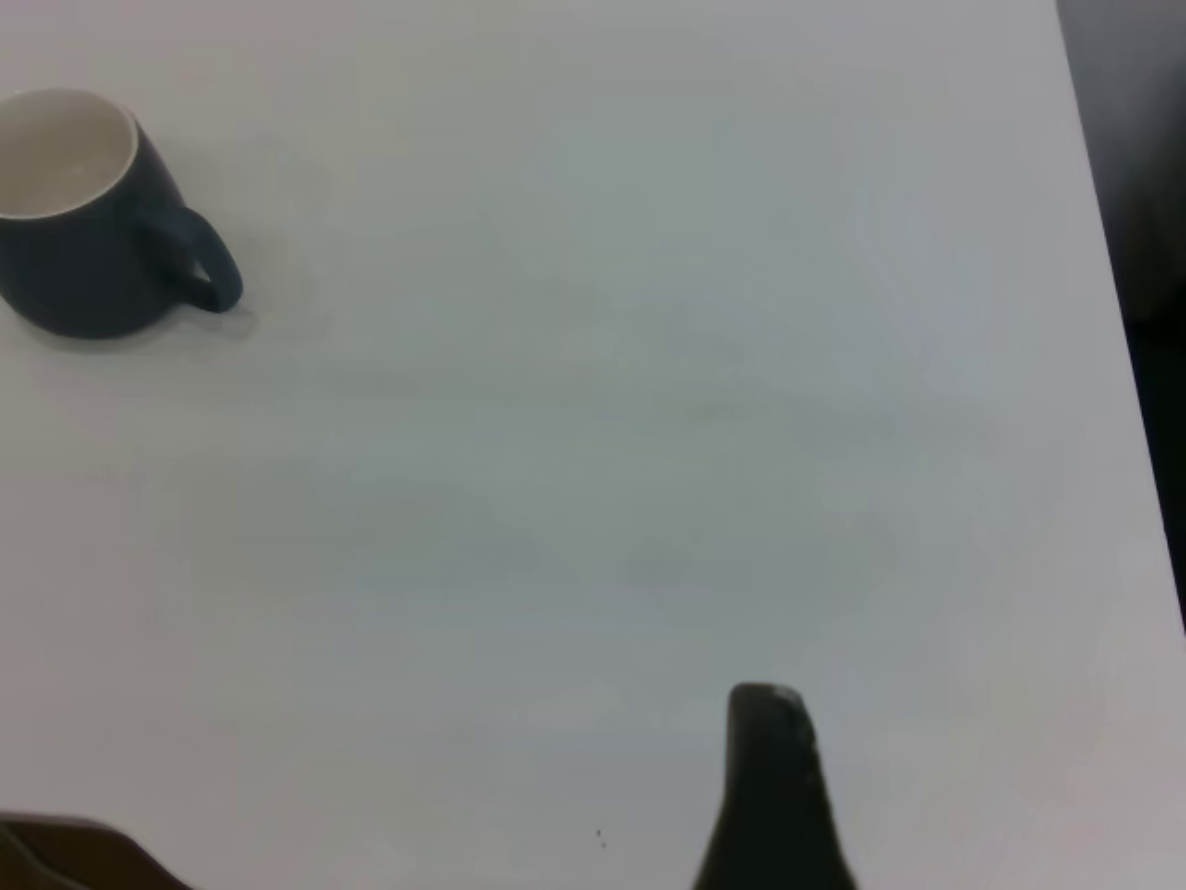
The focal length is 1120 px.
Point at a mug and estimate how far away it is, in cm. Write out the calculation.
Location: (104, 249)
Endpoints: (121, 106), (121, 334)
Size in pixels = 334 - 106 = 228 px
Real size ≈ 11.0 cm
Depth = focal length · real size / size in pixels = 1120 · 11.0 / 228 = 54.0 cm
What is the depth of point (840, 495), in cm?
52.4
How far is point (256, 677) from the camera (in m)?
0.479
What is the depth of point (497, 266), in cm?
58.5
